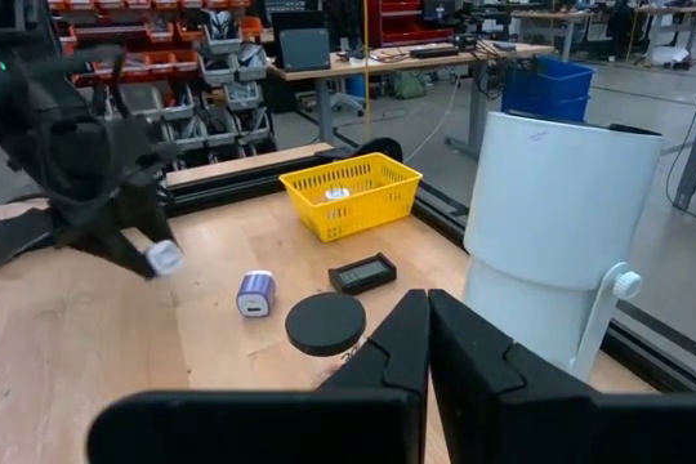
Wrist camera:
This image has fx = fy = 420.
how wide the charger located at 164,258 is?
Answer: About 0.031 metres
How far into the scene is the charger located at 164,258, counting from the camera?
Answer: About 0.392 metres
